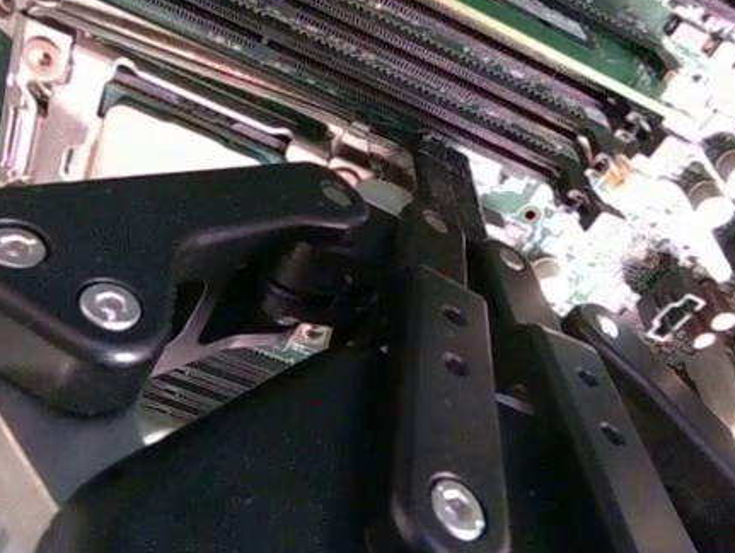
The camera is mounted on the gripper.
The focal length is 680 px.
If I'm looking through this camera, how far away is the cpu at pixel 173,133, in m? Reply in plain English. That's 0.146m.
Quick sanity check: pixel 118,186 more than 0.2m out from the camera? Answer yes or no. no
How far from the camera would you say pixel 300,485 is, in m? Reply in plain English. Approximately 0.068m.
